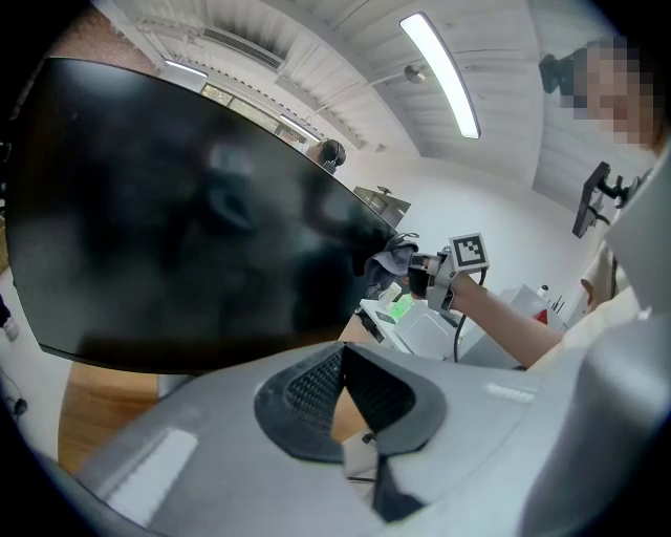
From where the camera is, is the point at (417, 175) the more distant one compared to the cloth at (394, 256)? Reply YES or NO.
YES
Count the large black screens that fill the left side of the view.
One
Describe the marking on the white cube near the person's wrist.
It has a black and white square pattern, like a fiducial marker.
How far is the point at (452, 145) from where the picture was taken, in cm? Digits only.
161.8
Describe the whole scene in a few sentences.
A large dark screen fills the left side of a bright room with a white ceiling and white walls. On the right, a person with a device strapped to one arm holds a grey cloth against the edge of the screen. The dark jaws of a gripper are at the bottom of the view, with a cluttered work surface behind.
